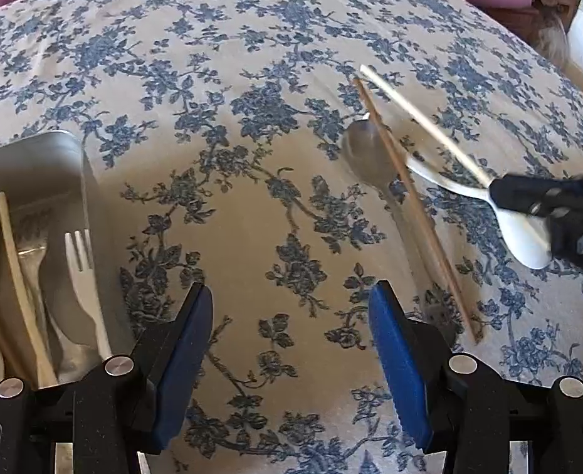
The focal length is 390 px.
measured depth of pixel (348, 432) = 17 cm
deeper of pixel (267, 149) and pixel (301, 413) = pixel (267, 149)
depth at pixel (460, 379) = 7 cm
